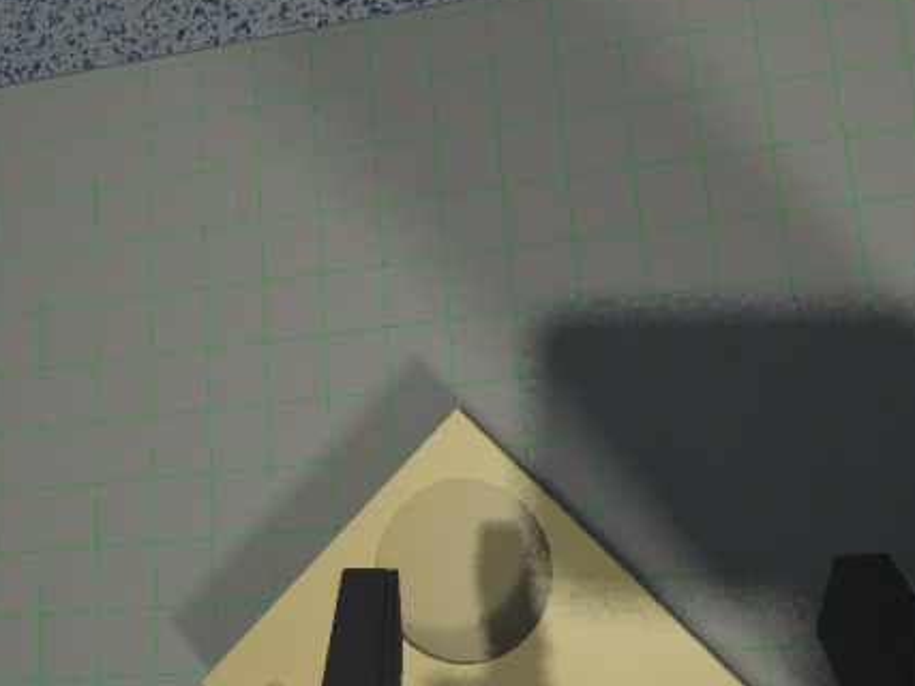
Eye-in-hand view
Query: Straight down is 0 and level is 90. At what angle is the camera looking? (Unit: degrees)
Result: 15°.
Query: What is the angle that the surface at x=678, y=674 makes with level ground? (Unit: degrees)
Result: 0°.
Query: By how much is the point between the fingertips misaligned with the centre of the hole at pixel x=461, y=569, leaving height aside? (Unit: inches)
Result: 1.6 inches.
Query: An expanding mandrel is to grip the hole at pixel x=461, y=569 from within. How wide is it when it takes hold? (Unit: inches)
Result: 1.7 inches.
